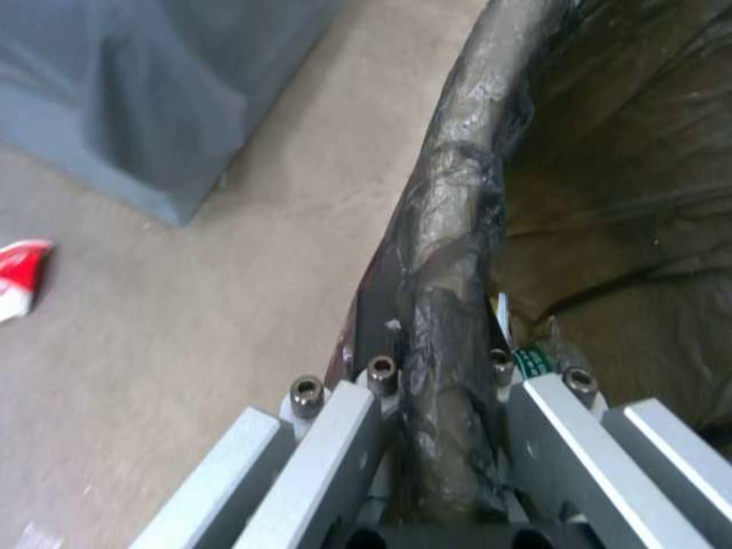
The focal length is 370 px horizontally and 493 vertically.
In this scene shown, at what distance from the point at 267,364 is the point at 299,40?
0.455 meters

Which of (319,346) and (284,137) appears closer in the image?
(319,346)

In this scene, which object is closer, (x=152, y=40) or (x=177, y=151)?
(x=152, y=40)

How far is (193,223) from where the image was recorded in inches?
24.24

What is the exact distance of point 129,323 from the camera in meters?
0.537

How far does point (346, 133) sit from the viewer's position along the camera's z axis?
71.8 centimetres

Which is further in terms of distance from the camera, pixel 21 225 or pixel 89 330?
pixel 21 225

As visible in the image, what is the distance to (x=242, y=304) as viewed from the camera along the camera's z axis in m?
0.556

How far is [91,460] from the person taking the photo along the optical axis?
0.456 meters

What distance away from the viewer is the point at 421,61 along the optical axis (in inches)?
32.34

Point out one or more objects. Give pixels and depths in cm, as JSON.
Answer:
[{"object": "wrapper", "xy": [20, 276], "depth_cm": 52.2}]

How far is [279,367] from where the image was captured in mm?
515

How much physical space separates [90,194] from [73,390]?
274 millimetres

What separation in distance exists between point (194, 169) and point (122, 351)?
216mm

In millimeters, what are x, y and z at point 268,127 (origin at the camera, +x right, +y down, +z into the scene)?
(-186, -219, 719)

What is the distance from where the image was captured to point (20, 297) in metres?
0.518

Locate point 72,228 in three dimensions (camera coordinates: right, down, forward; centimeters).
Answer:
(-47.5, -6.4, 60.6)

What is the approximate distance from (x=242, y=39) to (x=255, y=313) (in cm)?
28.9
